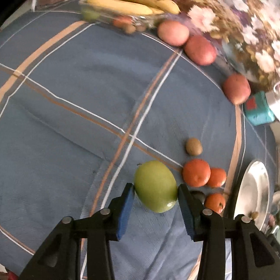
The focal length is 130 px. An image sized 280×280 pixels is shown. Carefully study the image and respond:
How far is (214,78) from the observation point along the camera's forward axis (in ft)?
0.88

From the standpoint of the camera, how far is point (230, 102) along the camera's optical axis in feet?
0.87

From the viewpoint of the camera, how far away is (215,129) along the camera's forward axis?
0.719ft

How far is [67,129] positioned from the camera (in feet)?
0.47

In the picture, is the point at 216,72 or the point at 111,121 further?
the point at 216,72

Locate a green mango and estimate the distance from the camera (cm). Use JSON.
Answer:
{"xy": [155, 185], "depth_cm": 10.6}

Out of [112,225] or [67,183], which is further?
[67,183]

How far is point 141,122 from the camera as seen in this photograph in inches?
6.91

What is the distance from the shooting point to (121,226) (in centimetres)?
6.9

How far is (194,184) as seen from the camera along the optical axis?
160 millimetres

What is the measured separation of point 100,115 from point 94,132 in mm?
24

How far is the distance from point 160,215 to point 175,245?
0.06 meters

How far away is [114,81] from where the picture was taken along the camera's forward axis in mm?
177

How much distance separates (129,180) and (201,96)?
0.20m

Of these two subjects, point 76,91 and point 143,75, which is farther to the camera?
point 143,75

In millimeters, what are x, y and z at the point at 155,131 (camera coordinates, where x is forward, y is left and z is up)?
(180, -21, 13)

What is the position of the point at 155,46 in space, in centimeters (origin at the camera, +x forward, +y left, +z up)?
(22.5, -2.7, 19.6)

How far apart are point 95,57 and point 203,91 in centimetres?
21.1
